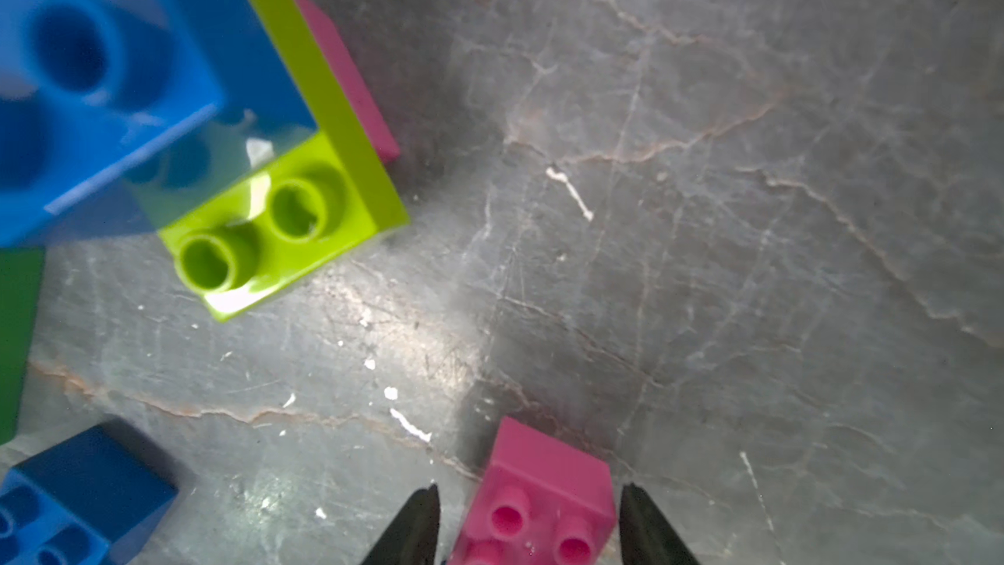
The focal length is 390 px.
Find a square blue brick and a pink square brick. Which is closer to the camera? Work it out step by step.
Square blue brick: pixel (100, 133), depth ≈ 4.0 cm
Pink square brick: pixel (538, 524), depth ≈ 8.7 cm
Depths: 4.0 < 8.7
Answer: square blue brick
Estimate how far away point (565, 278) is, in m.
0.10
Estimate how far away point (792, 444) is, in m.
0.10
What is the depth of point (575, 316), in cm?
10.0
